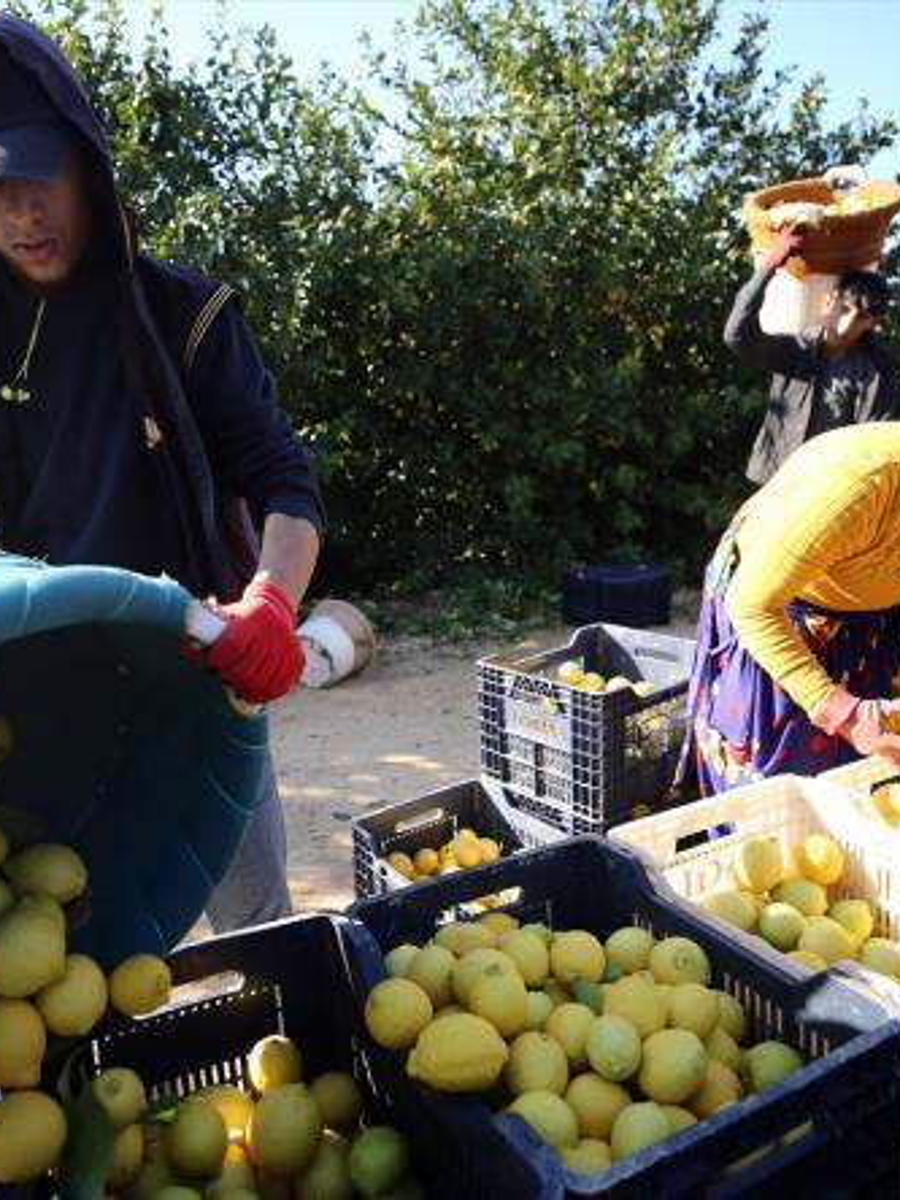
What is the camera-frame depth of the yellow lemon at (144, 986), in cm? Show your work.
Opposite edges: (140, 954), (140, 1017)
Actual span parallel to the image plane ≈ 8.1 cm
Span in pixels = 1017 − 954 = 63 px
Focal length ≈ 1050 px
Depth = focal length × actual span ÷ span in pixels = 1050 × 8.1 ÷ 63 = 135.0 cm
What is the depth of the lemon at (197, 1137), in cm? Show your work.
Opposite edges: (199, 1095), (199, 1178)
Actual span parallel to the image plane ≈ 11.6 cm
Span in pixels = 1178 − 1095 = 83 px
Depth = focal length × actual span ÷ span in pixels = 1050 × 11.6 ÷ 83 = 146.7 cm
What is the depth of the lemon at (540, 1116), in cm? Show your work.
Opposite edges: (520, 1094), (575, 1144)
Actual span parallel to the image plane ≈ 10.0 cm
Span in pixels = √((575 − 520)² + (1144 − 1094)²) = 74 px
Depth = focal length × actual span ÷ span in pixels = 1050 × 10.0 ÷ 74 = 141.9 cm
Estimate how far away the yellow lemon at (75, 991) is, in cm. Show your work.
Opposite edges: (101, 968), (49, 1032)
Actual span parallel to the image plane ≈ 10.0 cm
Span in pixels = √((101 − 49)² + (1032 − 968)²) = 82 px
Depth = focal length × actual span ÷ span in pixels = 1050 × 10.0 ÷ 82 = 128.0 cm
